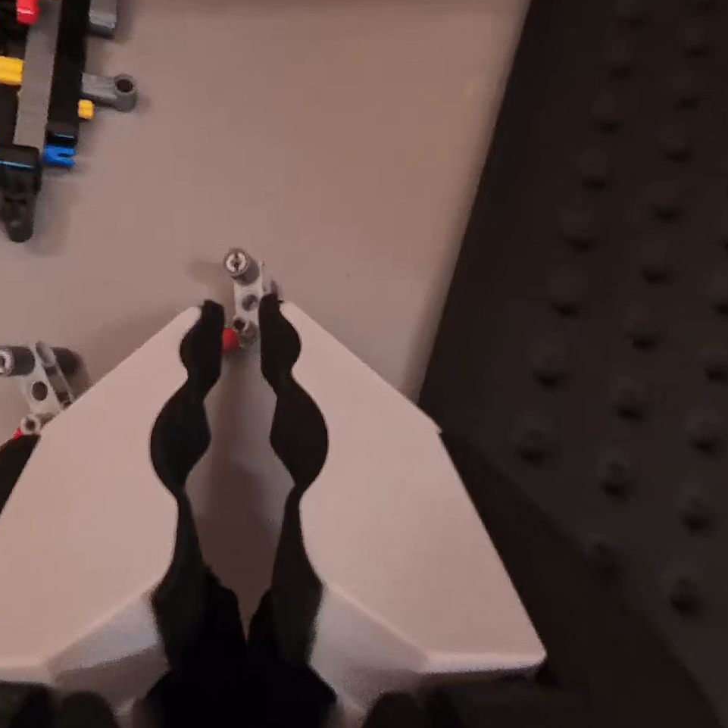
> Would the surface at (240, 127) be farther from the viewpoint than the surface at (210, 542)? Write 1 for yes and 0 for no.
1
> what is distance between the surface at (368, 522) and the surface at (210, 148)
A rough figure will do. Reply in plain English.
A straight line from the surface at (368, 522) to the surface at (210, 148) would be 139 millimeters long.
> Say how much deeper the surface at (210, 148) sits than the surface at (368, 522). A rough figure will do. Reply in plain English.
Taking the surface at (368, 522) as the reference, the surface at (210, 148) is farther away by 98 millimeters.
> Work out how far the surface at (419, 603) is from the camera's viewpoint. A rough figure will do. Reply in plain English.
The depth of the surface at (419, 603) is 72 millimeters.
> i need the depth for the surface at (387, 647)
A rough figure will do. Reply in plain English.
Seen from the camera, the surface at (387, 647) lies at a depth of 67 millimeters.
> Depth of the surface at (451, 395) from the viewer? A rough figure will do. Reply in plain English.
Along the camera's viewing axis, the surface at (451, 395) is 171 millimeters out.
